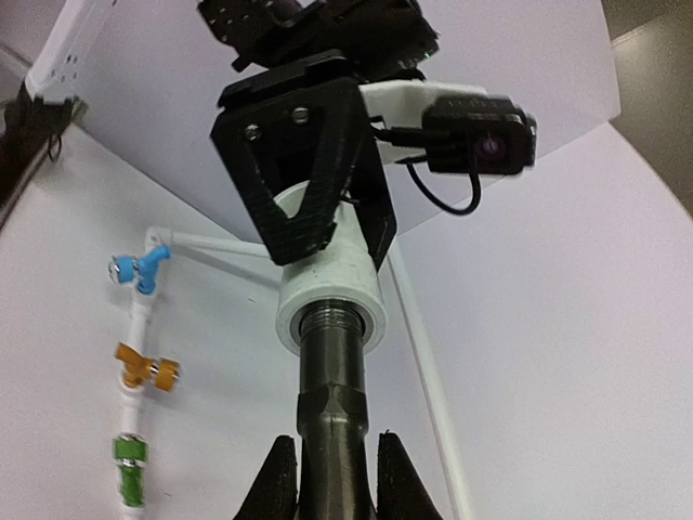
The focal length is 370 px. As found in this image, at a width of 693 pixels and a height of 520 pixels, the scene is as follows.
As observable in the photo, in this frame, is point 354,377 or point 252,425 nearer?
point 354,377

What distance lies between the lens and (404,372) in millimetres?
778

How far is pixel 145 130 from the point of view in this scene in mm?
638

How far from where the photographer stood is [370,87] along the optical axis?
0.160 meters

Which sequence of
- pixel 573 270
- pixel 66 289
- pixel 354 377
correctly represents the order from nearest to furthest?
1. pixel 354 377
2. pixel 66 289
3. pixel 573 270

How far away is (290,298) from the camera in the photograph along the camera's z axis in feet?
0.381

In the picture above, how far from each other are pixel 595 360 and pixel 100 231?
35.34 inches

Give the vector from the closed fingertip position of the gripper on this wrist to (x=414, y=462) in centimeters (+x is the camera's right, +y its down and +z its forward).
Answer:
(14.9, 35.1, 57.0)

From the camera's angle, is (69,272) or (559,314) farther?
(559,314)

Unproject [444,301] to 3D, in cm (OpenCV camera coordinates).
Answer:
(23.7, 9.1, 81.0)

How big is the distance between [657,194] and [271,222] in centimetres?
85.5

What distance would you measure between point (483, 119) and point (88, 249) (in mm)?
584

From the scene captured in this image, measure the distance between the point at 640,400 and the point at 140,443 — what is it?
748mm

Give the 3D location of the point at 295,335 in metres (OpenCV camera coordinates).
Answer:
(-0.014, 0.025, 0.122)

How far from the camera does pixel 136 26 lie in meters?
0.480

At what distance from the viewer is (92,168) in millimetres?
569

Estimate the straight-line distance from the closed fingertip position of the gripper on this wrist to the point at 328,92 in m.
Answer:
0.125

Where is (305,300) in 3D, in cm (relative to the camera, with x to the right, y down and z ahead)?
(-1.0, 1.2, 11.6)

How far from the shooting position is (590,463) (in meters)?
0.472

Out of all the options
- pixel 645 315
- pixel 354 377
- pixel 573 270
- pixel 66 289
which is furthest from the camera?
pixel 573 270

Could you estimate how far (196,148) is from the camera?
69.4 cm

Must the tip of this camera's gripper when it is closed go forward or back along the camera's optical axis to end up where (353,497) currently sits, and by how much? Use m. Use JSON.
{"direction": "back", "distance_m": 0.022}

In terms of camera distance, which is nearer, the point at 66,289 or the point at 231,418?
the point at 66,289

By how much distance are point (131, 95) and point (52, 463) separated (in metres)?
0.613

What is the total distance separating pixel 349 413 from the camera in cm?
8.9

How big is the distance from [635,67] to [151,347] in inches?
55.12

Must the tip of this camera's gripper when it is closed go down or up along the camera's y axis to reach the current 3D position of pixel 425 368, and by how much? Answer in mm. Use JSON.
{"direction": "down", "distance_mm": 90}
